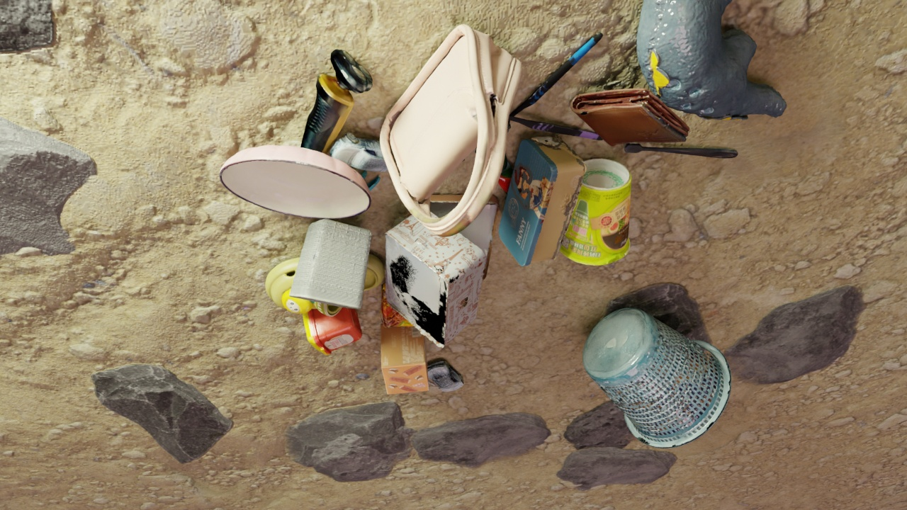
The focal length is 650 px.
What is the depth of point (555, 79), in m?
0.811
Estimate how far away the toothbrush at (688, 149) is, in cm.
91.5
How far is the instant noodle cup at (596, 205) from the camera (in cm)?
92.7
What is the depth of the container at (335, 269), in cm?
93.5
